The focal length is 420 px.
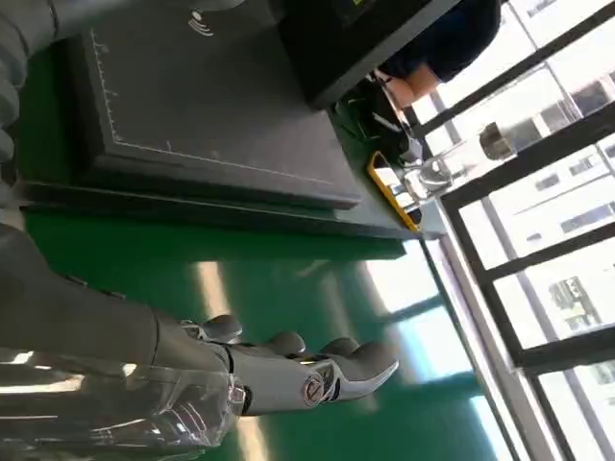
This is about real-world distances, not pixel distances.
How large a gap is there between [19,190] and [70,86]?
0.100 m

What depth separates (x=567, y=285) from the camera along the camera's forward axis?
3.154 meters

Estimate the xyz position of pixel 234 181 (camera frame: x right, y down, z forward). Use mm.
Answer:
(-73, -49, 412)

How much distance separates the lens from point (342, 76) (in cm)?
57.3

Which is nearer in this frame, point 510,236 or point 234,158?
point 234,158

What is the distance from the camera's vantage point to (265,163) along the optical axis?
0.459 metres

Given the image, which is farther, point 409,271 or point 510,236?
point 510,236

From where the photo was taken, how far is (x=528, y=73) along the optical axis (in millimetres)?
3679

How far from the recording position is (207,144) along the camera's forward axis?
39.9 centimetres

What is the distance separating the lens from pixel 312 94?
60.5 centimetres

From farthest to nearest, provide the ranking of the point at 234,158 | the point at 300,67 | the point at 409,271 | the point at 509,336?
the point at 509,336 → the point at 409,271 → the point at 300,67 → the point at 234,158

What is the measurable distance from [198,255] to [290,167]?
150mm

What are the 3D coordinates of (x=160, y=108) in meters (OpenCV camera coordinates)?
(-0.134, -0.112, 0.372)

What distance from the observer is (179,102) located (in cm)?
39.4

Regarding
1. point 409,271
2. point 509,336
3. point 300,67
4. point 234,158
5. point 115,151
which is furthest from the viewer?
point 509,336

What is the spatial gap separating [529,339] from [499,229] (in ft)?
3.070

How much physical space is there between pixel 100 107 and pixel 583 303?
354.5 cm

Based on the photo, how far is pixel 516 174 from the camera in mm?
3337

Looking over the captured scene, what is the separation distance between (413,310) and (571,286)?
2944 mm

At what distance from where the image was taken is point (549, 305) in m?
3.220

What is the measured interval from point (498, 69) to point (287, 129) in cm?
396.7

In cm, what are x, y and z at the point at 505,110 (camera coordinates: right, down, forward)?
(179.4, -108.6, 383.8)
